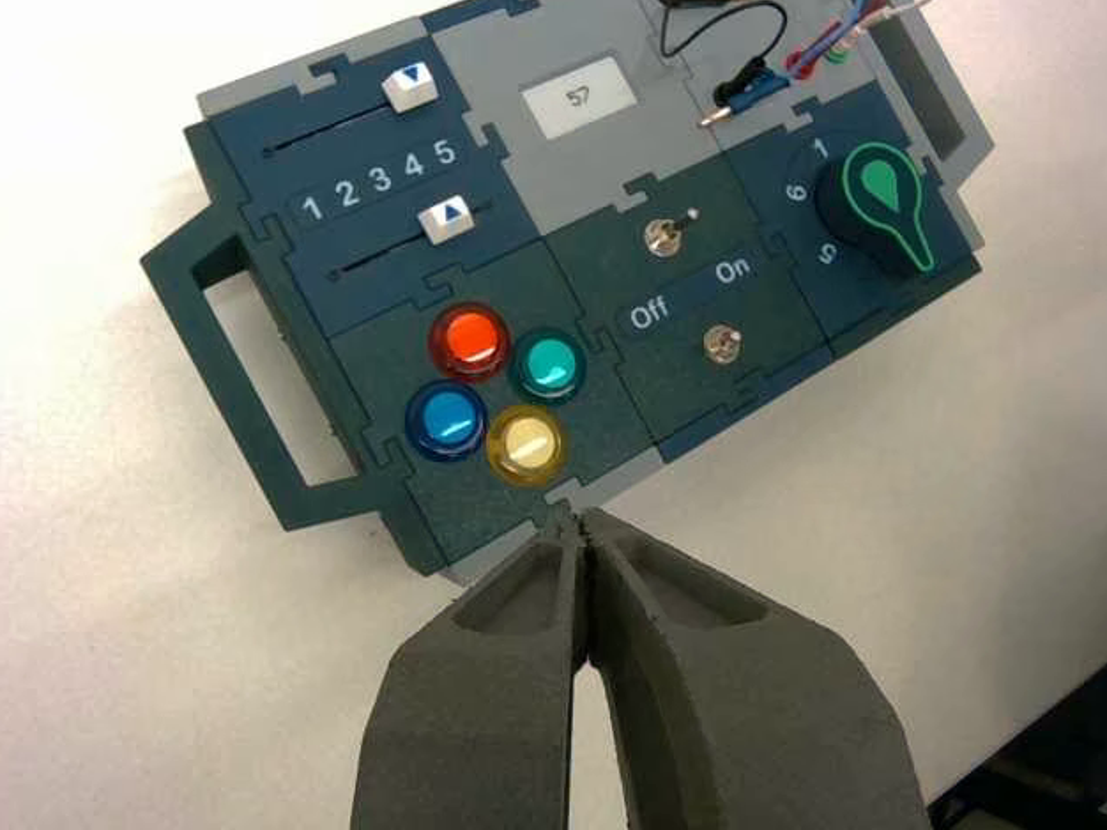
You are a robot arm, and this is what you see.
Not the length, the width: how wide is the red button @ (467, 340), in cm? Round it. ~3 cm
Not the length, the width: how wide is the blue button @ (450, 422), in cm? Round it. ~3 cm
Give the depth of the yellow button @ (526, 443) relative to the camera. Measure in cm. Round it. ~30 cm
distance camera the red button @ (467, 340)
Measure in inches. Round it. ~12 in
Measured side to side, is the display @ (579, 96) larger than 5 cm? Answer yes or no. No
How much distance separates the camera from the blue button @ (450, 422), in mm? ~298 mm
